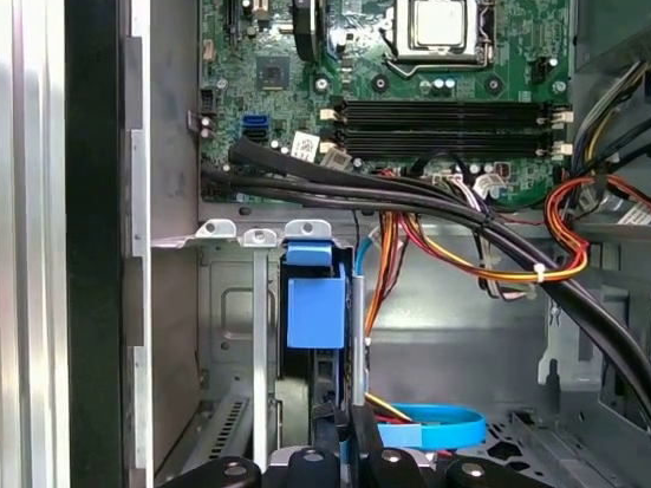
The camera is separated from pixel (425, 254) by 333 mm.
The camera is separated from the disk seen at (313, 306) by 175 mm.
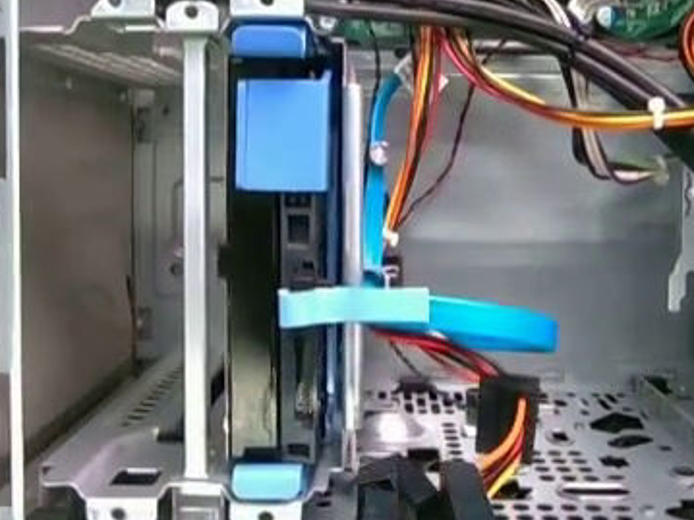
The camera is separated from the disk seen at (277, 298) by 189 mm.
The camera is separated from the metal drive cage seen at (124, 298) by 323 mm.
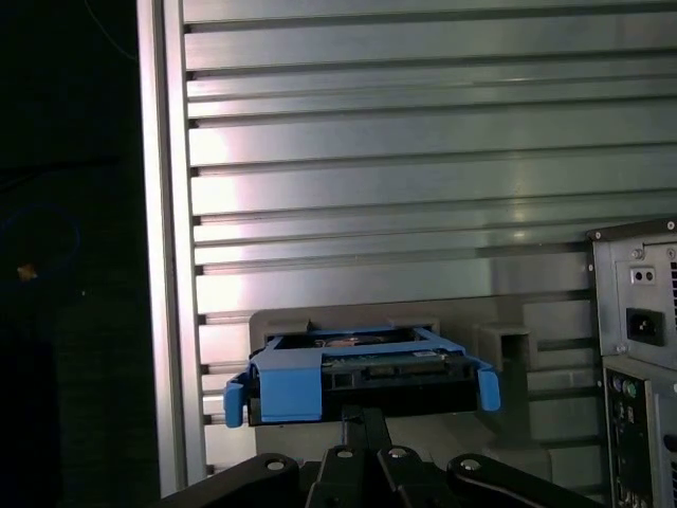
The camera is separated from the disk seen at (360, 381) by 181 mm.
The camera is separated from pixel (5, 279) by 1110 mm.
